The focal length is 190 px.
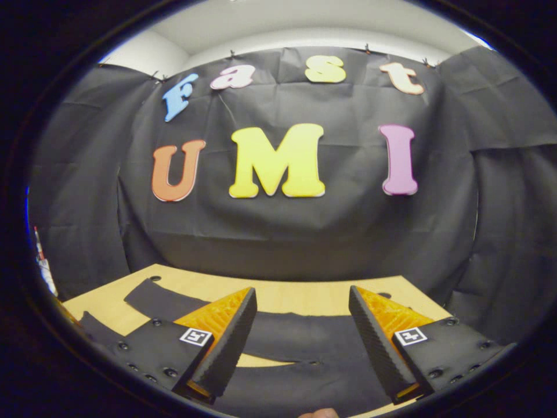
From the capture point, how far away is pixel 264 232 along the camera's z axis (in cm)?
78.3

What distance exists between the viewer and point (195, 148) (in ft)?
2.888

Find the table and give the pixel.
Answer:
(302, 290)

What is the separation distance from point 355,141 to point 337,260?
60.8 centimetres

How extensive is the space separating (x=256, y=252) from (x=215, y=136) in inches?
26.84

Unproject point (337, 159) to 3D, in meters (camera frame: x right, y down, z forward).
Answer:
(0.247, -0.241, 0.749)

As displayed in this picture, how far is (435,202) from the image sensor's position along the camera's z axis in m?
0.669

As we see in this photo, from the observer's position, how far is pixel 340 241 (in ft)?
2.420

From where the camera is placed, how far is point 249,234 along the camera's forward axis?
79.3 cm

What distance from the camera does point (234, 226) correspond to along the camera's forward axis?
2.632 feet

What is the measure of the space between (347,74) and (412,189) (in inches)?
33.59

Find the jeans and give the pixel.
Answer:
(302, 337)

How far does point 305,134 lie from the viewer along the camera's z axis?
30.54 inches

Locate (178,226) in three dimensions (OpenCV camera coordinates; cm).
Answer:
(-51.3, 9.3, 85.3)

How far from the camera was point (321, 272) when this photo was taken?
0.755m

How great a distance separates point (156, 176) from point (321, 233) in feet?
3.159
